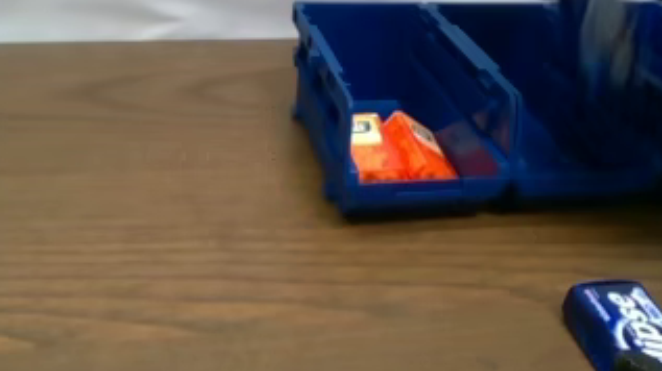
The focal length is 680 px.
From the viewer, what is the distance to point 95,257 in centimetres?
35.9

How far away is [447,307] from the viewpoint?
0.361 metres

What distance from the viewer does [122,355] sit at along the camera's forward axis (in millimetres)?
309

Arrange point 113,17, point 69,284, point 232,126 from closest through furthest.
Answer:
1. point 69,284
2. point 232,126
3. point 113,17

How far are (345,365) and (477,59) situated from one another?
20.6cm

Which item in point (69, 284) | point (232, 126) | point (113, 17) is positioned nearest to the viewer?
point (69, 284)

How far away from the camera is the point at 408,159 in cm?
41.8

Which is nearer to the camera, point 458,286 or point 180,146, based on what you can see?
point 458,286

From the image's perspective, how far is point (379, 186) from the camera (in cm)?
38.9

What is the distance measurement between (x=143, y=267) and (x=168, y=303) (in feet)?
0.097

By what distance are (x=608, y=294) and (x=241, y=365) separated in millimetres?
180

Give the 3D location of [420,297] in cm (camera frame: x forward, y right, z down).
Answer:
(36.4, 4.6, 5.7)

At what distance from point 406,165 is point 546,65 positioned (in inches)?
6.71

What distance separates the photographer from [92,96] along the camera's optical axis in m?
0.502

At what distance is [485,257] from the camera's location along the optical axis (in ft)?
1.299

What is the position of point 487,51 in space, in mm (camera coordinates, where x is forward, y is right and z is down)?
(535, 120, -105)

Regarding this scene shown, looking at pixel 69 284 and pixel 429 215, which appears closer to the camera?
pixel 69 284

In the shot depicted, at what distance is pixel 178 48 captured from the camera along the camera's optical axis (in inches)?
22.95

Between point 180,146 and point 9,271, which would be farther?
point 180,146

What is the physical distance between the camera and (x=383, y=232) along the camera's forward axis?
0.406m

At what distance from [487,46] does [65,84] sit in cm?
33.2

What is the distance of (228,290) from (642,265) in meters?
0.235

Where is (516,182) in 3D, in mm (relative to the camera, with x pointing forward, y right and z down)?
(400, 105, -3)
